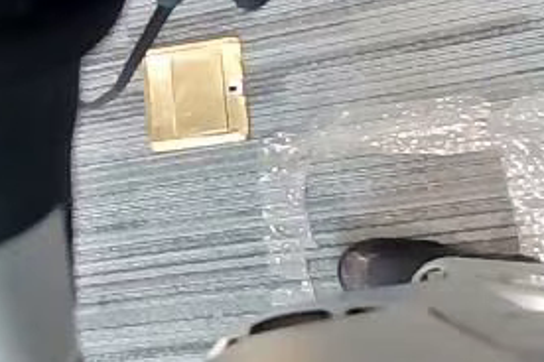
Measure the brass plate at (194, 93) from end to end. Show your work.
Real size ≈ 11.2 cm
Edges: (190, 43), (200, 147)
Apparent size = sqrt((200 - 190)^2 + (147 - 43)^2) = 104 px
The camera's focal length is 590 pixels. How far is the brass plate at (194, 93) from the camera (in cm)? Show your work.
Distance from the camera = focal length * real size / apparent size = 590 * 11.2 / 104 = 63.5 cm
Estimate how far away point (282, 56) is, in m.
0.614
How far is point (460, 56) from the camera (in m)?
0.577
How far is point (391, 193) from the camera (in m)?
0.583
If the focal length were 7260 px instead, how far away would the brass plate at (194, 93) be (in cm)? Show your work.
Distance from the camera = focal length * real size / apparent size = 7260 * 11.2 / 104 = 781.8 cm
